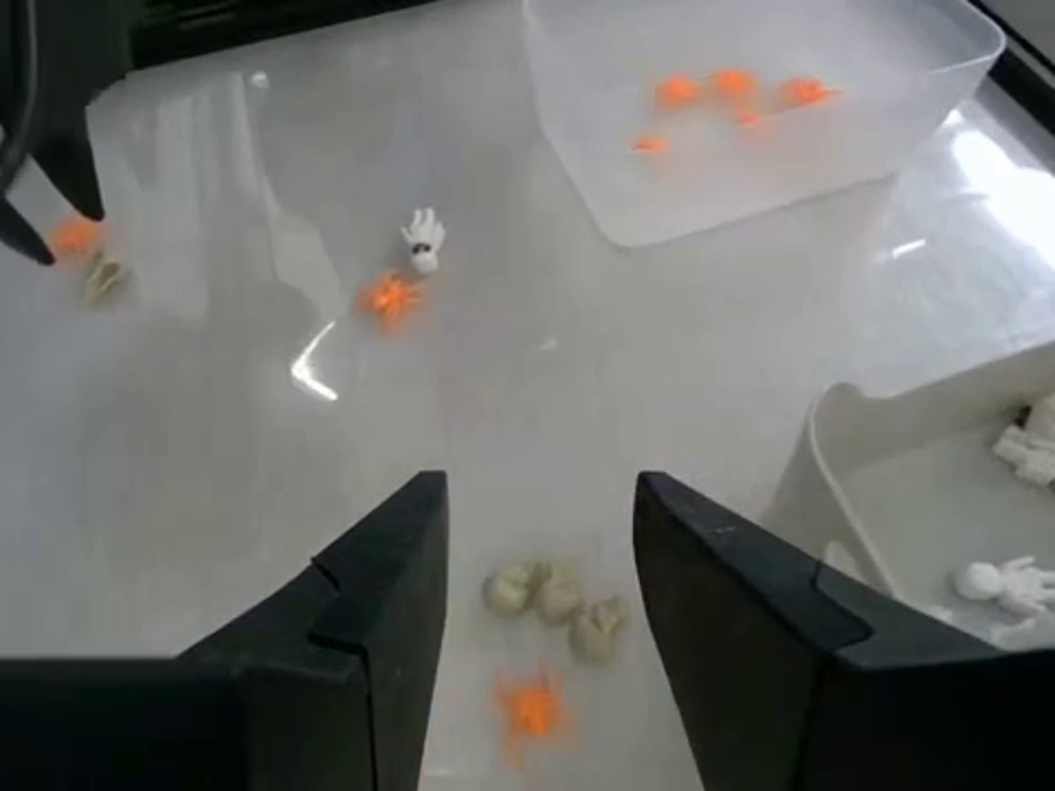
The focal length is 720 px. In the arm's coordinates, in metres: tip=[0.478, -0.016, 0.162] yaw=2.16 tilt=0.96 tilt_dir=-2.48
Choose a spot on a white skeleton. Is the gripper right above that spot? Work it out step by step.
White skeleton: pixel (423, 238)
Spot straight below the gripper: (564, 707)
Gap right in the picture ~ -0.056 m
Gap up in the picture ~ 0.201 m
Picture right, in the arm's axes = (cos(yaw), sin(yaw)) = (cos(2.16), sin(2.16)) = (-0.556, 0.831)
Picture up, in the arm's axes = (-sin(yaw), cos(yaw)) = (-0.831, -0.556)
Move = gap right * picture right + gap up * picture up = -0.056 * (-0.556, 0.831) + 0.201 * (-0.831, -0.556) = (-0.136, -0.158) m
Target = tip + move = (0.478, -0.016) + (-0.136, -0.158) = (0.342, -0.174) m
Length of the move = sqrt((-0.136)**2 + (-0.158)**2) = 0.208 m
Lined up (within 0.02 m)? 0.208 >= 0.02, so no
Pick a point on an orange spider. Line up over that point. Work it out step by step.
Orange spider: pixel (530, 702)
Spot straight below the gripper: (564, 707)
Gap right in the picture ~ -0.012 m
Gap up in the picture ~ 0.002 m
Picture right, in the arm's axes = (cos(yaw), sin(yaw)) = (cos(2.16), sin(2.16)) = (-0.556, 0.831)
Picture up, in the arm's axes = (-sin(yaw), cos(yaw)) = (-0.831, -0.556)
Move = gap right * picture right + gap up * picture up = -0.012 * (-0.556, 0.831) + 0.002 * (-0.831, -0.556) = (0.005, -0.011) m
Target = tip + move = (0.478, -0.016) + (0.005, -0.011) = (0.483, -0.027) m
Length of the move = sqrt(0.005**2 + (-0.011)**2) = 0.012 m
Lined up already (within 0.02 m)? 0.012 < 0.02, so yes
